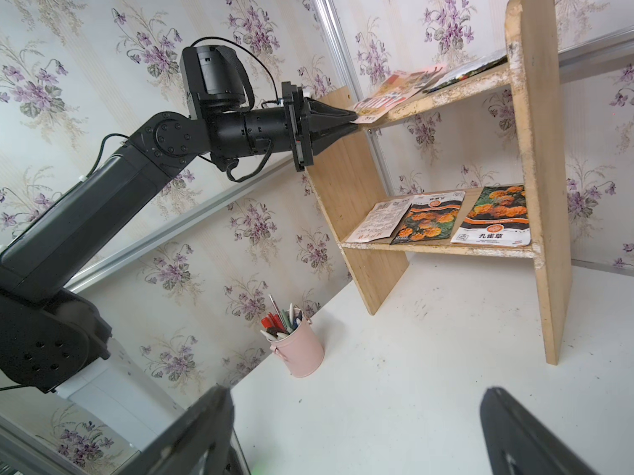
[request] Distance of the point at (471, 186) from the lens (cm)?
[reply] Approx. 71.5 centimeters
[request] When you look at this photo, can you tell me which of the two, the point at (252, 139) or the point at (396, 141), is positioned farther away from the camera that took it?
[reply] The point at (396, 141)
[request] Which is closer to the camera if you compare the point at (587, 256) and the point at (159, 405)?
[reply] The point at (159, 405)
[request] Checking: how far is the point at (267, 465) from my camera right now (cm)?
[reply] Approx. 52.4 centimeters
[request] Calculate the distance from the point at (159, 405) to the point at (471, 186). In cm, please.
[reply] Approx. 77.4 centimeters
[request] Report the depth value at the point at (164, 464). In cm, please.
[reply] Approx. 7.0 centimeters
[request] What is the distance between the point at (396, 141) and the point at (252, 139), measured point to point (cm)?
[reply] Approx. 56.6 centimeters
[request] How distant is the point at (587, 256) from the point at (164, 464) (cm)?
[reply] Approx. 78.7 centimeters
